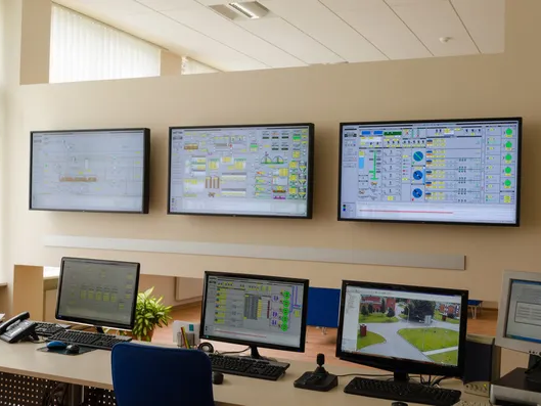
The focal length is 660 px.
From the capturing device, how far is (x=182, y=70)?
8.20 metres

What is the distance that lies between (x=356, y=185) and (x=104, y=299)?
166 centimetres

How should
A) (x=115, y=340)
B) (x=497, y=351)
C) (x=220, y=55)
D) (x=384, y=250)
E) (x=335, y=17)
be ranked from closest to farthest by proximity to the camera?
(x=497, y=351)
(x=115, y=340)
(x=384, y=250)
(x=335, y=17)
(x=220, y=55)

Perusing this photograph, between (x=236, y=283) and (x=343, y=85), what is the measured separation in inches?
65.1

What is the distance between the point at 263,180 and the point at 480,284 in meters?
1.51

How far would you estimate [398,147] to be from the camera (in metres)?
4.00

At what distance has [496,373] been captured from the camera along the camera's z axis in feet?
9.46

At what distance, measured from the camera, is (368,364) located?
9.54 feet

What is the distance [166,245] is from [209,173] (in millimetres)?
636

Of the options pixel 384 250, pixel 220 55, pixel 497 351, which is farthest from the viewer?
pixel 220 55

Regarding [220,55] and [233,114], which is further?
[220,55]

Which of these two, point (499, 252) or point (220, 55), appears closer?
point (499, 252)

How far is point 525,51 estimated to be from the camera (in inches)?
151

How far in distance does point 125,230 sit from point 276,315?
208 centimetres

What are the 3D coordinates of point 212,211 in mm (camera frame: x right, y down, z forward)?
(-398, 56, 4486)

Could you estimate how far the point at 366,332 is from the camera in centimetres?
291

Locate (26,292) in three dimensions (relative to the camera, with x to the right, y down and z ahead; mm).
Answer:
(-2042, 752, 5485)

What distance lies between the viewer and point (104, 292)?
359 centimetres

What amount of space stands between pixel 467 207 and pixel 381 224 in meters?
0.55

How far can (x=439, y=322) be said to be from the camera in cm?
279

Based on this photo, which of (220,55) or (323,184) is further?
(220,55)

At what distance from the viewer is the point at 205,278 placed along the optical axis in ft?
10.8

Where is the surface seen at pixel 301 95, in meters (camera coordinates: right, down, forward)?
(0.20, -0.71, 4.34)
